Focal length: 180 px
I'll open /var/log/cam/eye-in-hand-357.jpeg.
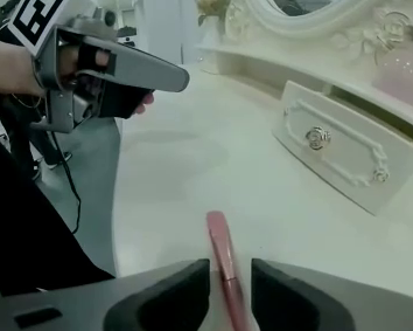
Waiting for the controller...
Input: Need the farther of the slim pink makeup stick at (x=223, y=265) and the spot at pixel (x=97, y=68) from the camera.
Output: The spot at pixel (x=97, y=68) is farther.
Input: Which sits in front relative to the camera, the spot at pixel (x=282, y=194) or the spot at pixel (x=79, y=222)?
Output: It's the spot at pixel (x=282, y=194).
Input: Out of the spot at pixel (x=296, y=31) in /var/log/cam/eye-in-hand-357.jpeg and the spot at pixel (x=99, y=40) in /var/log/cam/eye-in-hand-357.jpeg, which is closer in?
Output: The closer one is the spot at pixel (x=99, y=40) in /var/log/cam/eye-in-hand-357.jpeg.
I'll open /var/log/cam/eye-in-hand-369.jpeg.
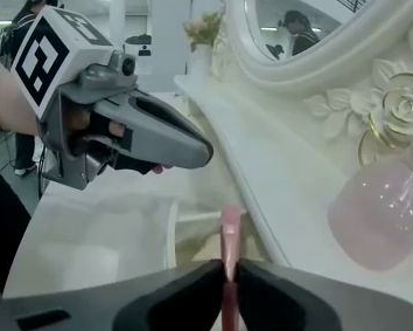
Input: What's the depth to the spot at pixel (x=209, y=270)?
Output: Approximately 9 cm.
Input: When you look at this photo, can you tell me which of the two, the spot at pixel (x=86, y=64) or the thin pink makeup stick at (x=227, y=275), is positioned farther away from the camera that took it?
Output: The spot at pixel (x=86, y=64), I'd say.
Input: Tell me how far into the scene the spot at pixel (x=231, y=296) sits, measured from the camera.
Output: 9 cm or so.
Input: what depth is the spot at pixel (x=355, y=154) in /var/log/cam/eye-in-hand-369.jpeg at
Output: I'd estimate 15 cm.
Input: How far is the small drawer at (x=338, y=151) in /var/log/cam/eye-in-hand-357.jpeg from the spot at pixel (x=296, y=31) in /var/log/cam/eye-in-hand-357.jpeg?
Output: Approximately 36 cm.
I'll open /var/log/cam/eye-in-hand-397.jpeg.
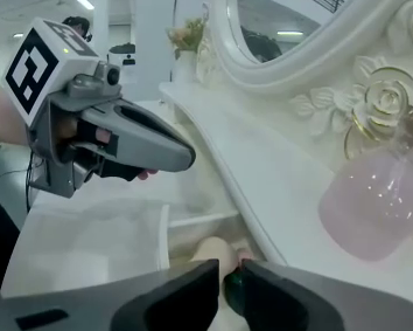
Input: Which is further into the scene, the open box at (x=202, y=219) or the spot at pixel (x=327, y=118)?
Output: The spot at pixel (x=327, y=118), it's more distant.
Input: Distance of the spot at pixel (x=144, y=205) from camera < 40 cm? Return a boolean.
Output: True
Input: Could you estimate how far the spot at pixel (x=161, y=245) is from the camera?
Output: 12 cm, roughly.
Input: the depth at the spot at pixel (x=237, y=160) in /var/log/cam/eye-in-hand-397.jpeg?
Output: That's 19 cm.
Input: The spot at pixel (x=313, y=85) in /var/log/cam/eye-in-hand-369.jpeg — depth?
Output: Looks like 20 cm.
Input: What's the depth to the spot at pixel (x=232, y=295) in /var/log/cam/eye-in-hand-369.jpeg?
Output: It's 10 cm away.
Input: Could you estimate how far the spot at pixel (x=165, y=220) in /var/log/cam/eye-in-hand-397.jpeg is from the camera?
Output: Close to 14 cm.
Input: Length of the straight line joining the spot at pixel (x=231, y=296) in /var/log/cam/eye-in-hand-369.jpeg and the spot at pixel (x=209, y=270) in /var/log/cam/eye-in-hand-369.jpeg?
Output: It comes to 3 cm.
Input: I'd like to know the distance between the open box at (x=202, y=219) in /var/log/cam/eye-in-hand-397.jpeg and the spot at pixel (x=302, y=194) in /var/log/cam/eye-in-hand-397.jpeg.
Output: roughly 10 cm
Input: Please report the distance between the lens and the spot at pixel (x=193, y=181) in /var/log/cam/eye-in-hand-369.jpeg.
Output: Approximately 29 cm.
